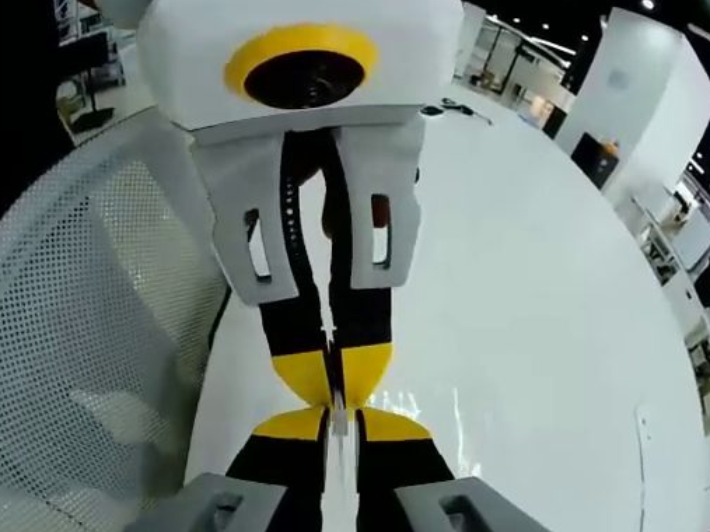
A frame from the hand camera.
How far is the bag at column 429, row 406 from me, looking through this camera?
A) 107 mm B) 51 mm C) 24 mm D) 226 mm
D
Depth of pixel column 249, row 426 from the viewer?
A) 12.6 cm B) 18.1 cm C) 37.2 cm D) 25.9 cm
B
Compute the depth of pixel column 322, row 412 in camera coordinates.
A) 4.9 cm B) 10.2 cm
B
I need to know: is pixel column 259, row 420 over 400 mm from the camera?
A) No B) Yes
A
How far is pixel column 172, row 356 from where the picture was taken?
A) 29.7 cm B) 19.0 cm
B
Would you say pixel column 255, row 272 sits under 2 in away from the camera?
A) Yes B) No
B
